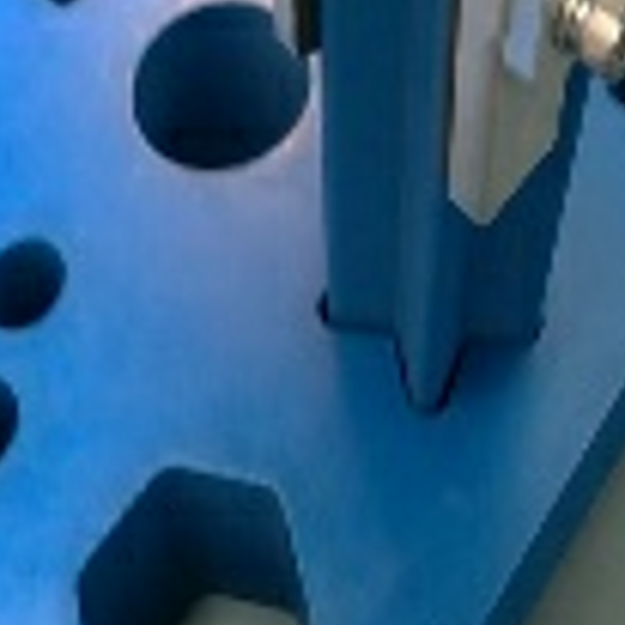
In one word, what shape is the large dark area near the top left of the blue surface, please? Circle
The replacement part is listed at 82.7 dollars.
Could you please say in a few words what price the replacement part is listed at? 82.7 dollars
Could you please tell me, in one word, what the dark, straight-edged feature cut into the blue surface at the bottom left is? Hole
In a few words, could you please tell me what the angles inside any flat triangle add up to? 180 degrees
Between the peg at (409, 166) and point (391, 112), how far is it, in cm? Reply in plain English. That's roughly 0.8 cm.
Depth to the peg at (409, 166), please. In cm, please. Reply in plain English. It's roughly 15.8 cm from the lens.
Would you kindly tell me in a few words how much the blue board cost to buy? Can't tell from the photo
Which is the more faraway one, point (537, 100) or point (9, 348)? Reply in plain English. Point (9, 348), it's more distant.
